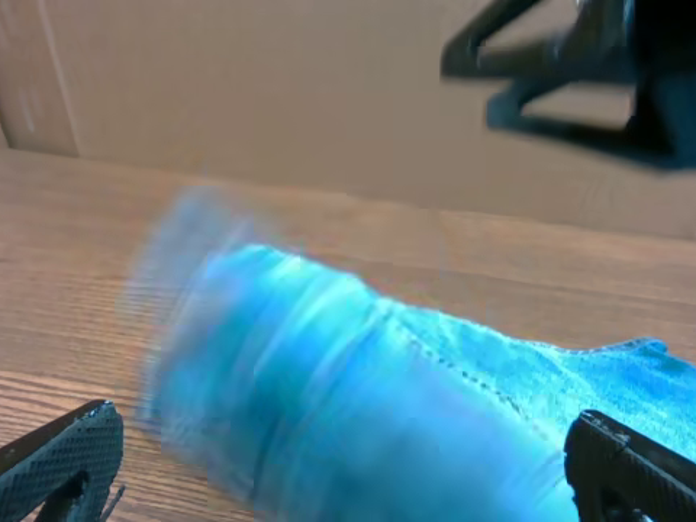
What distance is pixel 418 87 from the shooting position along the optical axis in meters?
0.53

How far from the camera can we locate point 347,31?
50.3 centimetres

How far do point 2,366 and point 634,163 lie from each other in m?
0.38

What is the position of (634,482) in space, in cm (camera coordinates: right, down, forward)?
(4.6, 3.5, 7.4)

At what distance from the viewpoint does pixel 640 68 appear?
12.8cm

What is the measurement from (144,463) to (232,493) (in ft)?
0.18

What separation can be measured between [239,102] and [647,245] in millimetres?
518

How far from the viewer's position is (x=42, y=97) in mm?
584

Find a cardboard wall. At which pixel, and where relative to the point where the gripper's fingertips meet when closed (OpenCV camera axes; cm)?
(319, 87), offset (-3.1, -23.2, 44.2)

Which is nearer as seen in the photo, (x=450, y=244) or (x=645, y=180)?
(x=450, y=244)

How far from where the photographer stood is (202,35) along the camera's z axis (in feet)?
1.71

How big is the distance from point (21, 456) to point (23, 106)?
678mm

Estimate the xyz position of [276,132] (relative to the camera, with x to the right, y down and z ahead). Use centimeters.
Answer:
(-8.7, -15.6, 57.2)

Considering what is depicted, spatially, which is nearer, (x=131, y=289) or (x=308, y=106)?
(x=131, y=289)

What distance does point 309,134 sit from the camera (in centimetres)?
56.8

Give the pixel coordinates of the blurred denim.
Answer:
(361, 379)

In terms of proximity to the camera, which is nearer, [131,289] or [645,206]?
[131,289]

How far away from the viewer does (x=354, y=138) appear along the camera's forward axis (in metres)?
0.57

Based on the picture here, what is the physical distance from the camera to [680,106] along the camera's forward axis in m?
0.14
